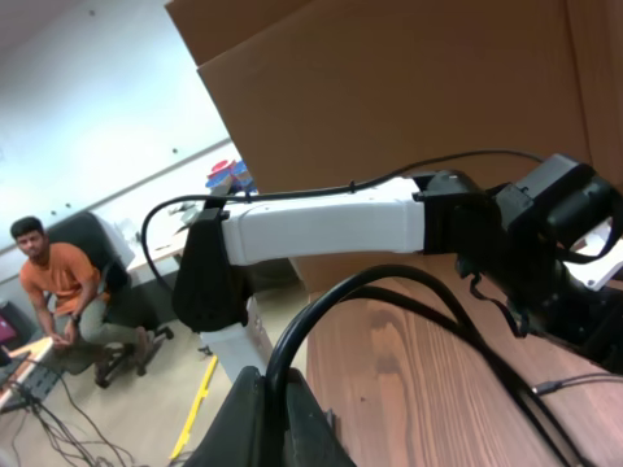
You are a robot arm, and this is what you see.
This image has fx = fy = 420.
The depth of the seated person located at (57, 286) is 2.46 metres.
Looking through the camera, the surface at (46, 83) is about 2.30 metres away.
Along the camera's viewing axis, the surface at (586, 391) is 0.60 metres out.
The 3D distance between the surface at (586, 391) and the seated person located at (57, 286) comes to 2.68 metres.
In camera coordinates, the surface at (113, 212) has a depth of 2.65 metres.
